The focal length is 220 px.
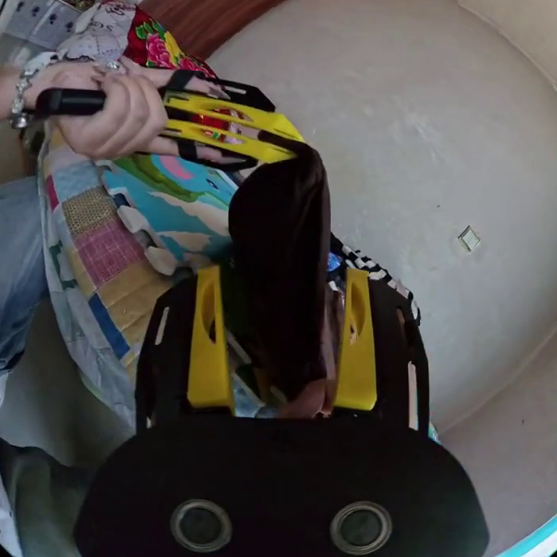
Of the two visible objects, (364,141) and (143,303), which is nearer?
(143,303)

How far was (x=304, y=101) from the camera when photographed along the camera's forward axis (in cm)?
137.9

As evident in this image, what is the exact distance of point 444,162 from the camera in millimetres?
1167

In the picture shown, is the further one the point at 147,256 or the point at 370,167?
the point at 370,167

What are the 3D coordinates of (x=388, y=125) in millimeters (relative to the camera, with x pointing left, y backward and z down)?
(-773, -1239, -1073)

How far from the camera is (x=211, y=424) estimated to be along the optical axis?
50 mm

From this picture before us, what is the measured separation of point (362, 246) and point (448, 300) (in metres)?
0.76

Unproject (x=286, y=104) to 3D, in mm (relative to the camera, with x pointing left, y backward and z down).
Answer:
(-56, -1422, -1341)

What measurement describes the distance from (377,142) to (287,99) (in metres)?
0.78

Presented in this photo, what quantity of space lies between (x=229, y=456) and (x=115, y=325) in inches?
12.97

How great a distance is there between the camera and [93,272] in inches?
11.56

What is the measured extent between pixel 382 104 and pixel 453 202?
0.87 meters

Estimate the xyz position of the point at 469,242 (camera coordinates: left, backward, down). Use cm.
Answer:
(-134.1, -121.0, -24.1)

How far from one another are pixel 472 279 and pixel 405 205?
0.74m

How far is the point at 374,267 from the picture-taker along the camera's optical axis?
1.28 m

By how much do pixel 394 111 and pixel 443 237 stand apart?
0.97 metres

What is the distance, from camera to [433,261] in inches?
52.15

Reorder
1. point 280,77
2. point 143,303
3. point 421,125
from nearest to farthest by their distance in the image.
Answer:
1. point 143,303
2. point 421,125
3. point 280,77

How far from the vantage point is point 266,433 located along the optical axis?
0.05 m

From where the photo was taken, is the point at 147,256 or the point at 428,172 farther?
the point at 428,172

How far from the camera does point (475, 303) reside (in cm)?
126.5

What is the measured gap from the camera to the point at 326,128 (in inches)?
54.26

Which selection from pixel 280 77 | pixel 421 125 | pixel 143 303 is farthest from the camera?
pixel 280 77
